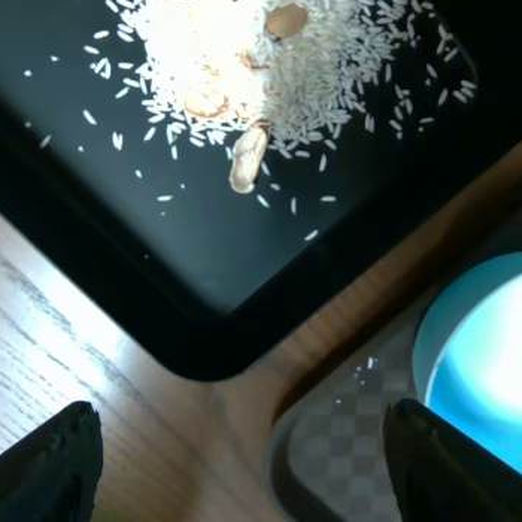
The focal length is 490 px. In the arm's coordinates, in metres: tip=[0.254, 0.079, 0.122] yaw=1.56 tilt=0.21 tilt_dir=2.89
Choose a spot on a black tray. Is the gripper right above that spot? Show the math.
Black tray: pixel (203, 275)
Spot straight below the gripper: (223, 257)
Gap right in the image ≈ -0.009 m
Gap up in the image ≈ -0.008 m
Image right, in the arm's axes = (cos(yaw), sin(yaw)) = (cos(1.56), sin(1.56)) = (0.011, 1.000)
Image up, in the arm's axes = (-sin(yaw), cos(yaw)) = (-1.000, 0.011)
Move = gap right * image right + gap up * image up = -0.009 * (0.011, 1.000) + (-0.008) * (-1.000, 0.011) = (0.008, -0.009) m
Target = tip + move = (0.254, 0.079) + (0.008, -0.009) = (0.262, 0.070) m
Length of the move = sqrt(0.008^2 + (-0.009)^2) = 0.012 m
Lined up (within 0.02 m)? 0.012 < 0.02, so yes
